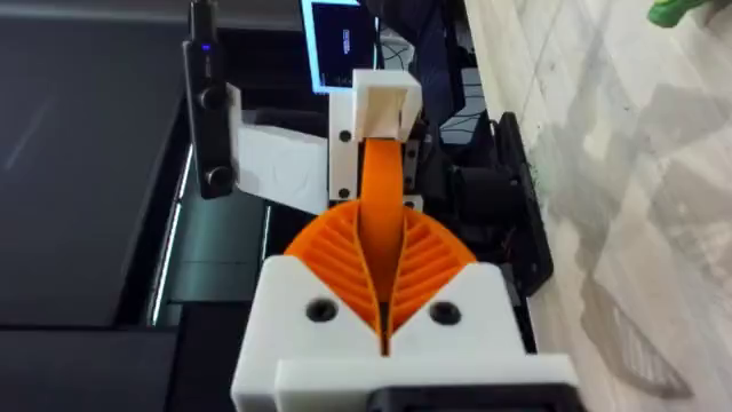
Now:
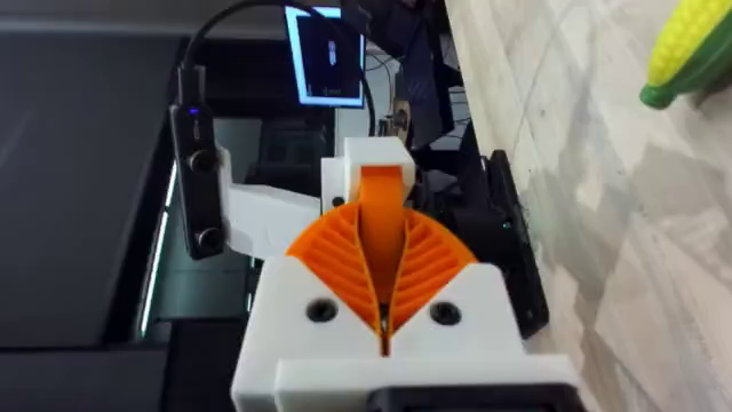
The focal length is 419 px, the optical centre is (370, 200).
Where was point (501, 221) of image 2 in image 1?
[508, 179]
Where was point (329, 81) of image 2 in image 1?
[343, 70]
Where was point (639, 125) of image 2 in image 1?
[648, 58]
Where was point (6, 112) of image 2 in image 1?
[27, 97]
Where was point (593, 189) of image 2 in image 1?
[600, 134]
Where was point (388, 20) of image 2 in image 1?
out of view
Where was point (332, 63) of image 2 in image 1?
[345, 52]
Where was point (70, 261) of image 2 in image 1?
[85, 243]
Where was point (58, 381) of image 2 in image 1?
[72, 358]
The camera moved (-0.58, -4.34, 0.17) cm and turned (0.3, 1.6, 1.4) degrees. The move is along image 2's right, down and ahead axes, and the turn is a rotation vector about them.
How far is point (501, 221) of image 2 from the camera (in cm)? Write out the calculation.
Match in image 1: (508, 179)
Lens distortion: small
Corrected for the turn = (508, 179) rotated by (-0.3, -1.6, -1.4) degrees = (495, 178)
Disparity in y = 178 - 221 = -43 px
Pixels from centre = 178 - 200 = -22 px
Depth = (focal length · move down - pixels from centre · move ahead) / disparity = (419 · (-4.34) - (-22) · 0.17) / (-43) = (-1818.46 - (-3.74)) / (-43) = -1814.72 / (-43) = 42.2 cm
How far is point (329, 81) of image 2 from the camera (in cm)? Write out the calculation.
Match in image 1: (343, 70)
Lens distortion: small
Corrected for the turn = (343, 70) rotated by (-0.3, -1.6, -1.4) degrees = (328, 73)
Disparity in y = 73 - 81 = -8 px, too small to triangulate
Depth by eye ≈ 202.6 cm
